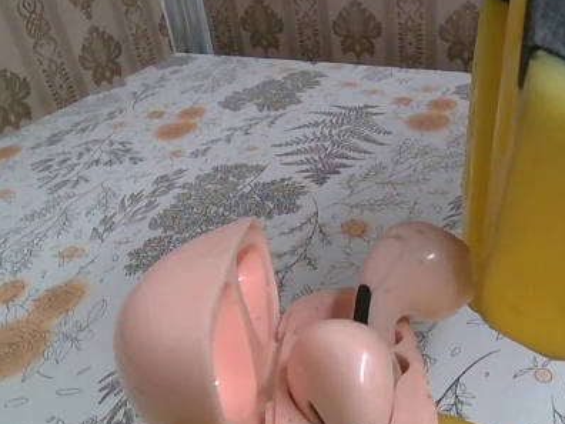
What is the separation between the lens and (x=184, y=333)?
0.199 feet

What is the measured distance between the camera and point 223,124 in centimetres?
54.7

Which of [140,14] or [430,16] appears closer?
[430,16]

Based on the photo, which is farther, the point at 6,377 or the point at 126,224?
the point at 126,224

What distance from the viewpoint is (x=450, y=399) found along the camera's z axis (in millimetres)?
241

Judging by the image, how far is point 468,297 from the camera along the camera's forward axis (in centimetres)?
8.2

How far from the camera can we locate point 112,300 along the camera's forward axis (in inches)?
13.42

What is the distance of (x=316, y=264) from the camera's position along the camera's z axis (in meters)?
0.340

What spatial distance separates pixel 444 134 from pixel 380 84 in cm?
14.1

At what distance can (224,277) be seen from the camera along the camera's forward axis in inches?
2.62

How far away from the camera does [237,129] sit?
53.6 cm

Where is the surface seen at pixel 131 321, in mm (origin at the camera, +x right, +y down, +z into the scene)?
(-17, 12, 64)

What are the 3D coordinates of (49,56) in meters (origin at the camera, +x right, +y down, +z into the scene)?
(-0.262, -0.175, 0.668)

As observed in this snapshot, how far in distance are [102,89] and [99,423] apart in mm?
554

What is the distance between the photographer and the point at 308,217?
0.386m

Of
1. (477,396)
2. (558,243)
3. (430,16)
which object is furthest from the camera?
(430,16)

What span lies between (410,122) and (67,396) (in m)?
0.355

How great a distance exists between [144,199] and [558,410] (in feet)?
1.073

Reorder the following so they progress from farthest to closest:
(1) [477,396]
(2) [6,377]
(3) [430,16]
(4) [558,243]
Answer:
(3) [430,16]
(2) [6,377]
(1) [477,396]
(4) [558,243]

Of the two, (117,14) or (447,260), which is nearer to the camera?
(447,260)

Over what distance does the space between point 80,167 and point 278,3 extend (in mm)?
371

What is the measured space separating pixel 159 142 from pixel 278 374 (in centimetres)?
48.2

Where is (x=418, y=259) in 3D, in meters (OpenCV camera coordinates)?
(0.020, 0.007, 0.080)
